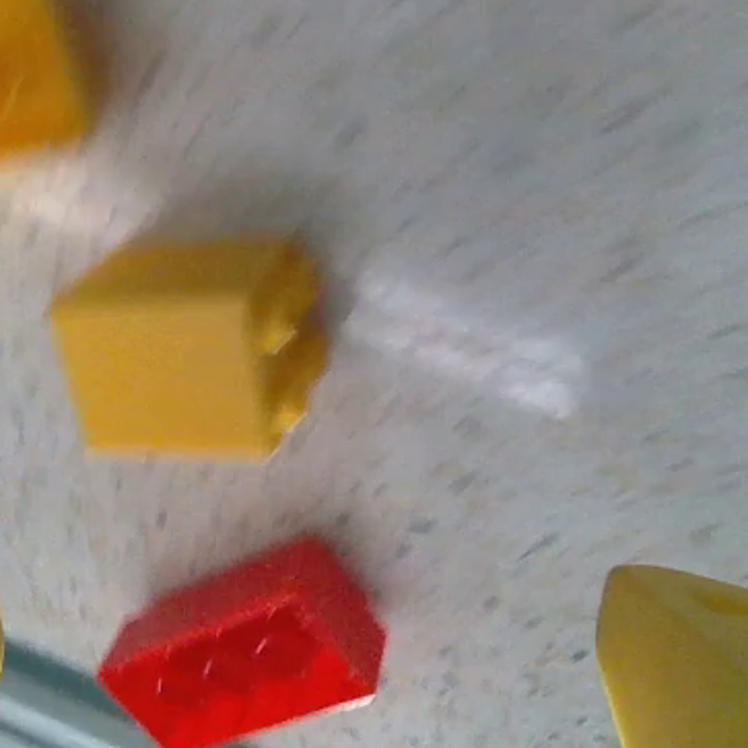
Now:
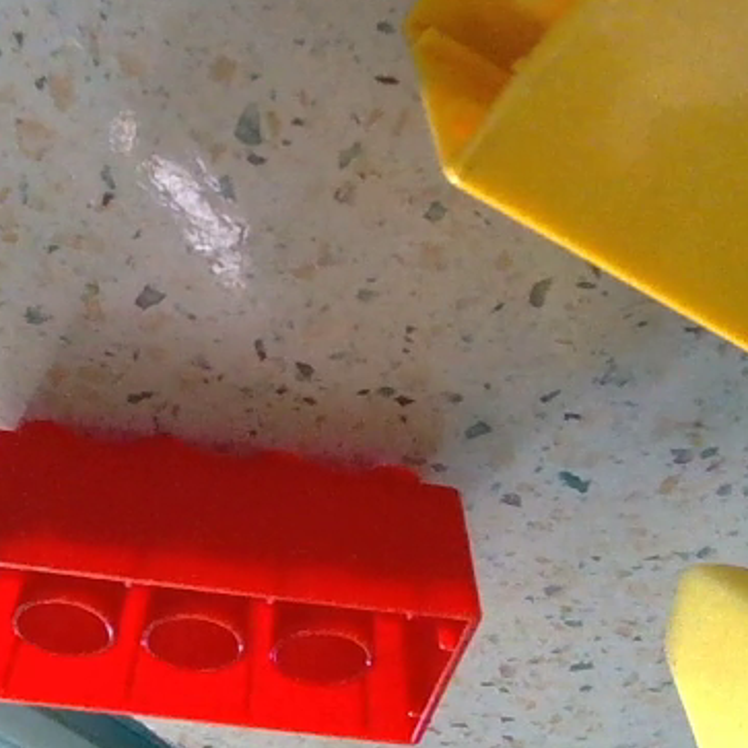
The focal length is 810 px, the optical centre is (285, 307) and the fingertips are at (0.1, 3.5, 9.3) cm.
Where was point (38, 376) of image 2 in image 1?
[147, 572]
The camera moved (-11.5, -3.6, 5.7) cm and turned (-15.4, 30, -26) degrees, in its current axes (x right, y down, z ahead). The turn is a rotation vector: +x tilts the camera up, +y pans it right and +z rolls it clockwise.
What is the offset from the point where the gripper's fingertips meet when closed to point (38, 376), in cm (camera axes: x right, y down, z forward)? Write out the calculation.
Match in image 1: (147, 572)
Lens distortion: small
Without the rotation = (147, 572) rotated by (15.4, -30, 26) degrees = (-443, 170)
Shift in x = -443 - 38 = -481 px
Pixels from centre = -443 - 285 = -728 px
Depth = (focal length × move right - pixels from centre × move ahead) / shift = (810 × (-11.5) - (-728) × 5.7) / (-481) = (-9315 - (-4149.6)) / (-481) = -5165.4 / (-481) = 10.7 cm
Right of the camera = (x - centre x) × depth / focal length = (38 - 285) × 10.7 / 810 = -3.3 cm
Down from the camera = (y - centre y) × depth / focal length = (376 - 307) × 10.7 / 810 = 0.9 cm
Offset = (right, down, depth) - fingertips = (-3.3, 0.9, 10.7) - (0.1, 3.5, 9.3) = (-3.4, -2.6, 1.4) cm
Between the fingers? no
